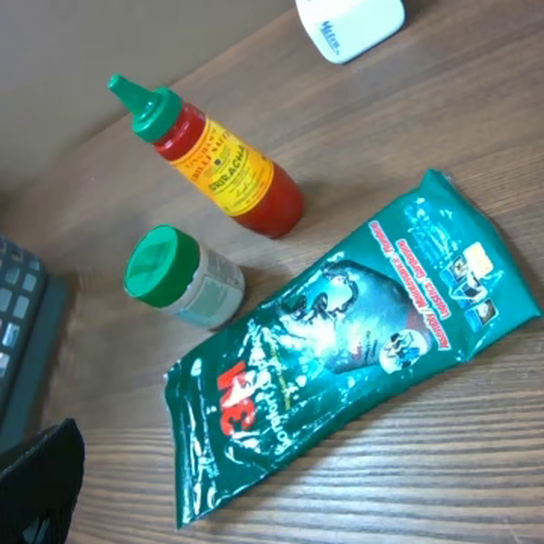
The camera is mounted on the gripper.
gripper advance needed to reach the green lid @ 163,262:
0.276 m
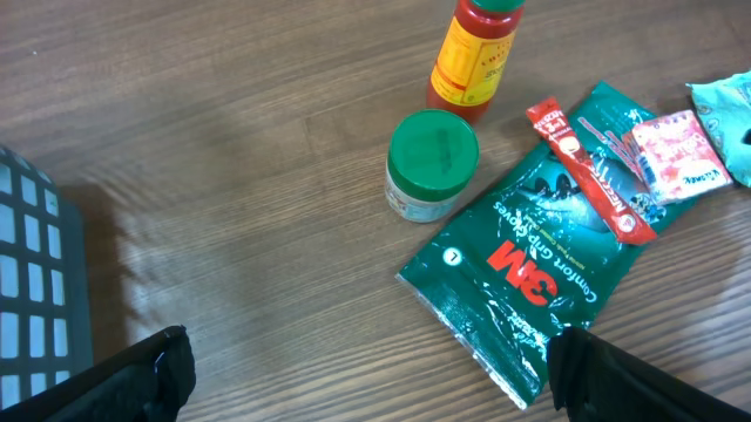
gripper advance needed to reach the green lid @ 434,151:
0.197 m
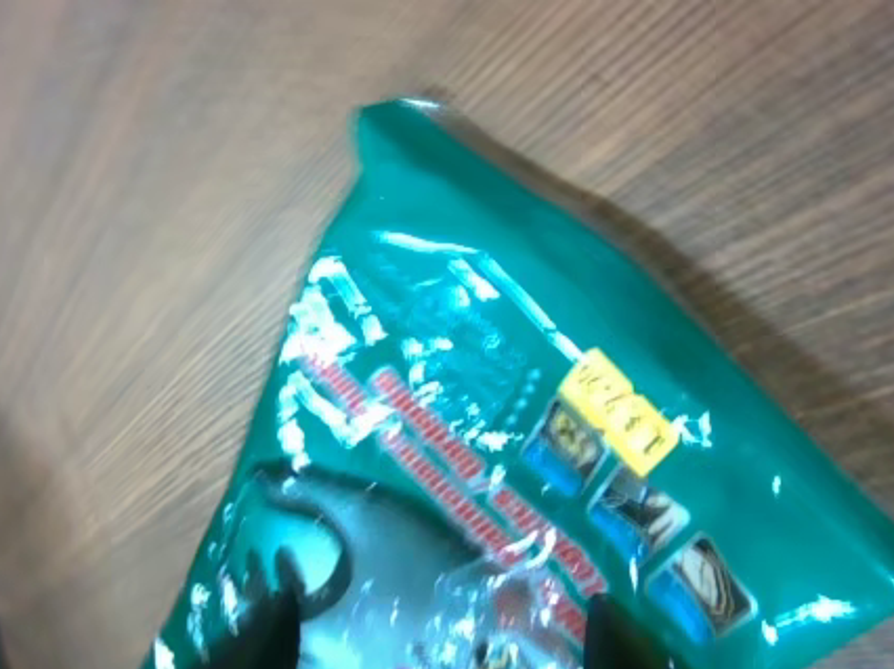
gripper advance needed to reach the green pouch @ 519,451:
0.047 m
